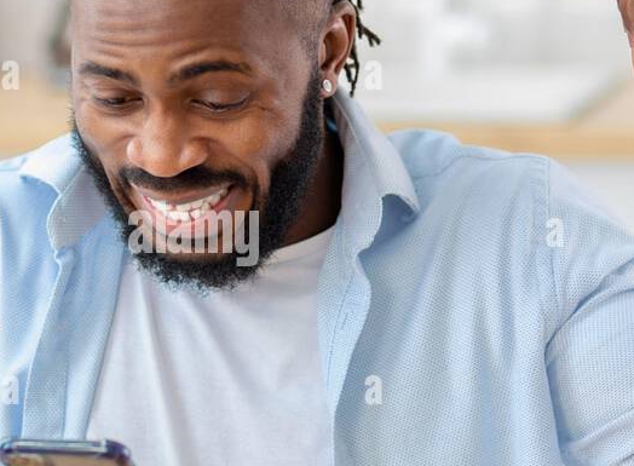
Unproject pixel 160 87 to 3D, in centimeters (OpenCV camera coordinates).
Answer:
(-10, -9, 119)

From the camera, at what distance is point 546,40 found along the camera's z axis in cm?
271

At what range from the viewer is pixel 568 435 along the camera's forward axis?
131cm

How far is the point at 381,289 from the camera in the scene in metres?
1.31

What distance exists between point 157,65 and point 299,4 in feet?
0.38

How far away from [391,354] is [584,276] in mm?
137

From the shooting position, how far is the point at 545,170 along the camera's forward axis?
4.42 feet

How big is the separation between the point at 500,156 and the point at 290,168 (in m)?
0.18

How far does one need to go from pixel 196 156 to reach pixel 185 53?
0.07 meters

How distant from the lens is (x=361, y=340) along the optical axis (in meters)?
1.29

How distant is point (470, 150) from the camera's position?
1.39 m

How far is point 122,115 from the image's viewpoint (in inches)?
48.1

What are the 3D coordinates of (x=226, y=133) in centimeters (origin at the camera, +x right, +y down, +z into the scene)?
(-6, -6, 122)

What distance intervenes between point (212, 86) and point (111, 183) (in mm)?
103

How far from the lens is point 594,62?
2691mm

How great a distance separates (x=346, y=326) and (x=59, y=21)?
1.40m

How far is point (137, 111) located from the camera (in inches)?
47.8

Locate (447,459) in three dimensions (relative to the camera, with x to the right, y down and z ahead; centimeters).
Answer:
(9, 15, 128)
